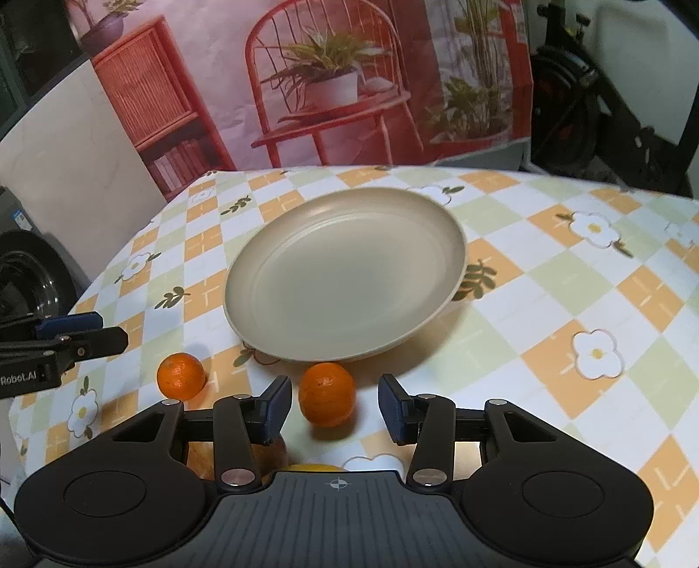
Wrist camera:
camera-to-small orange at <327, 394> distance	169mm.
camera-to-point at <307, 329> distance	240mm.
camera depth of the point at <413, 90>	759mm.
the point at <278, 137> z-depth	765mm.
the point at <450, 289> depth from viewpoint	200mm.
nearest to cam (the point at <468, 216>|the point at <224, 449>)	The point at <224, 449>.
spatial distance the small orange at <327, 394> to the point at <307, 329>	78mm.
